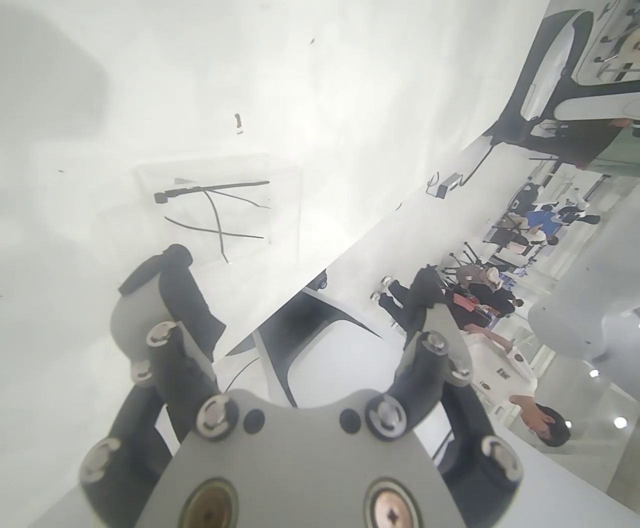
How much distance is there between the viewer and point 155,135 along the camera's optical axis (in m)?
0.129

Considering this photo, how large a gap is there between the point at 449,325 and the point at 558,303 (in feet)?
1.361

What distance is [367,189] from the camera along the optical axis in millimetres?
285

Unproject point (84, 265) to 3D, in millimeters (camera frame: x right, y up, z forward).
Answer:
(-140, -2, 139)

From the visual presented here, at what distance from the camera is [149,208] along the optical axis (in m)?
0.146

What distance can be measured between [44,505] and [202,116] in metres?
0.381

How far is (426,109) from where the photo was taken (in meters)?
0.276

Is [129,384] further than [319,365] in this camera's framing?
No

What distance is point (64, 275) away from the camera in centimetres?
13.6

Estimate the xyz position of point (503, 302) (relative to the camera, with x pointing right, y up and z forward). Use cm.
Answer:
(282.0, -57.6, 321.9)

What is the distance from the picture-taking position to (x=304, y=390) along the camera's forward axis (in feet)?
1.033

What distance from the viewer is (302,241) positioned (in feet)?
0.848

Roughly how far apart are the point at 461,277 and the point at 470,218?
0.940 metres

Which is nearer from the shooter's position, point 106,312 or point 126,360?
point 106,312

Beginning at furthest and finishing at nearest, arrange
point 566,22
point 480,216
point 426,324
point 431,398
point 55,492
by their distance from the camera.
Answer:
point 480,216 → point 566,22 → point 55,492 → point 426,324 → point 431,398

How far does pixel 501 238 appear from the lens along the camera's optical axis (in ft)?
14.273

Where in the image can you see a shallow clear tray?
[287, 200]

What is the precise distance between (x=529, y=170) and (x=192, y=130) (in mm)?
5909
